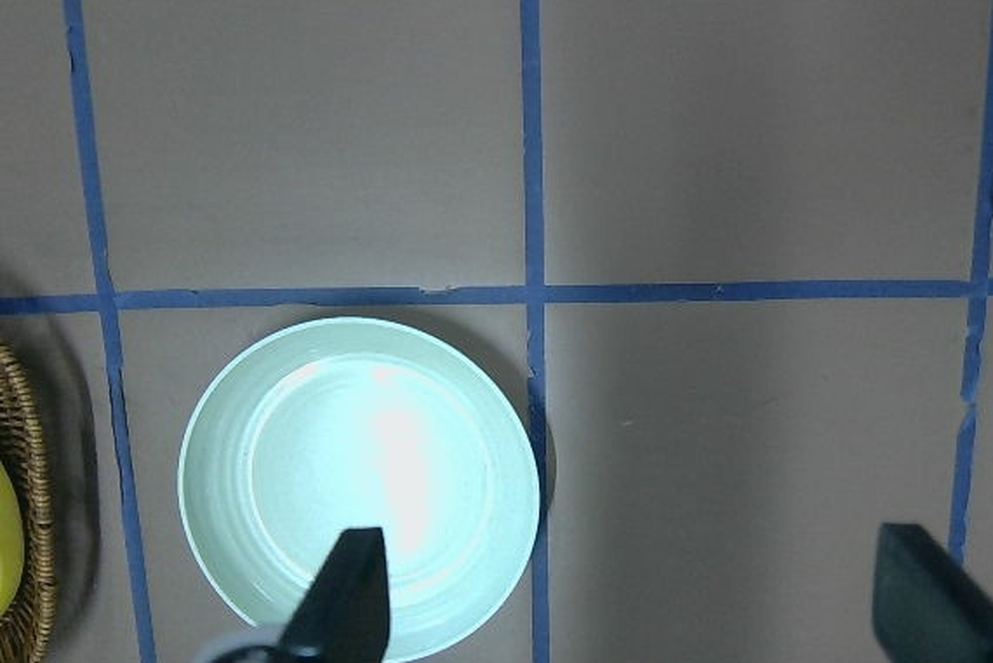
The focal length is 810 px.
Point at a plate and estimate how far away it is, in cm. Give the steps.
Location: (341, 423)
Edges: (185, 433), (534, 534)
Apparent span = sqrt((534 - 185)^2 + (534 - 433)^2) = 363 px
True span ≈ 19.7 cm
Depth = focal length * true span / apparent span = 810 * 19.7 / 363 = 44.0 cm
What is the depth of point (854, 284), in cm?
43.7
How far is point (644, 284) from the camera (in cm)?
44.1
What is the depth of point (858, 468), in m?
0.457
